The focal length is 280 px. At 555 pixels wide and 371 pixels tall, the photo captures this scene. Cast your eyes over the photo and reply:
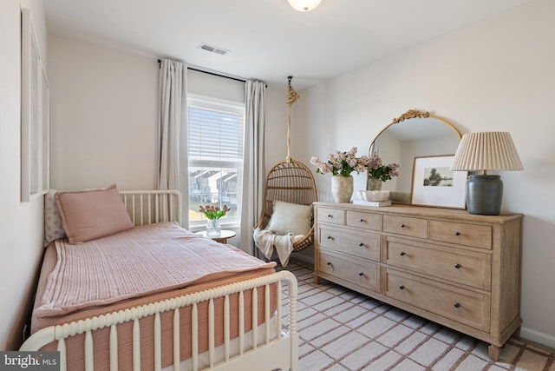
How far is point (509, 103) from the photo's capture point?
2.08 meters

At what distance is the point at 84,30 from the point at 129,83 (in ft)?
1.80

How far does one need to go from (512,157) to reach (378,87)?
1497mm

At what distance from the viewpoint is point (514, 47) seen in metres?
2.07

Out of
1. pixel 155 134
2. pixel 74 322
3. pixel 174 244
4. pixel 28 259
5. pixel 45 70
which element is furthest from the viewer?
pixel 155 134

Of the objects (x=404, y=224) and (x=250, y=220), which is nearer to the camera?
(x=404, y=224)

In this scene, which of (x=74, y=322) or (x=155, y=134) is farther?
(x=155, y=134)

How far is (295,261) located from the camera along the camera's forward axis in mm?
3873

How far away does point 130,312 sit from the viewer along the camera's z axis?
0.96m

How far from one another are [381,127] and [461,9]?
3.74ft

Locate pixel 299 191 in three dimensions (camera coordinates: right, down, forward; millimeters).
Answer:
(299, 82, 3801)

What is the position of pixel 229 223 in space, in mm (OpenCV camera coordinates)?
(-613, 486, 3576)

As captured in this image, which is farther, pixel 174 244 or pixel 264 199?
pixel 264 199

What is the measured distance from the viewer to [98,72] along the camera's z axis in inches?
107

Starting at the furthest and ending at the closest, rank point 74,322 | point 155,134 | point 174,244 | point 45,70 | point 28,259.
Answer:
point 155,134 → point 45,70 → point 174,244 → point 28,259 → point 74,322

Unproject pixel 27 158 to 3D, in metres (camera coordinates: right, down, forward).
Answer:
(-1.12, -0.12, 1.26)

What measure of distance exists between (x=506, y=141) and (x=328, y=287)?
1986 millimetres

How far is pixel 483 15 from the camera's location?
2.16m

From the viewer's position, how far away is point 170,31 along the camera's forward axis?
96.7 inches

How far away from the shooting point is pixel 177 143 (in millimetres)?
3016

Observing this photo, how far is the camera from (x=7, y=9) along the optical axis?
3.28 ft

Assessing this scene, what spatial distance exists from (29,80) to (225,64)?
2.09 meters

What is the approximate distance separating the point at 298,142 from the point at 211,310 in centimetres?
314
